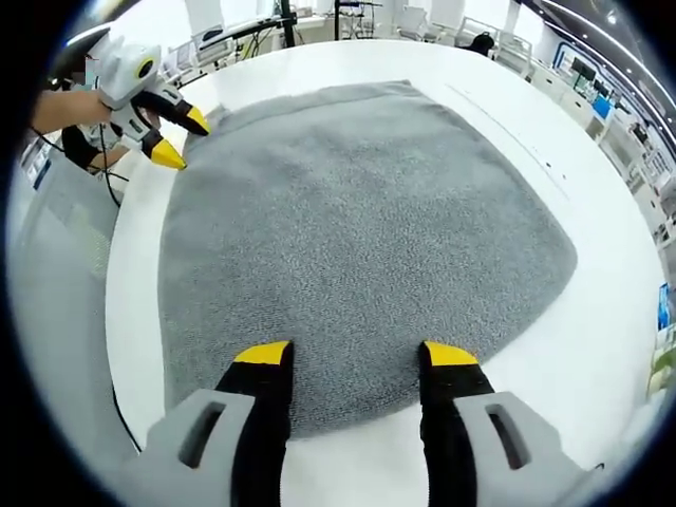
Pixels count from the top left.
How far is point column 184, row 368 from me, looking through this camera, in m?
about 0.104 metres

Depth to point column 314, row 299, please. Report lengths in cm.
about 12.9 centimetres

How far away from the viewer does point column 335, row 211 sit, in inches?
about 6.2 inches

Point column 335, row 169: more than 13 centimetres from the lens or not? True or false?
true

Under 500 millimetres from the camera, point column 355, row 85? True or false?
true

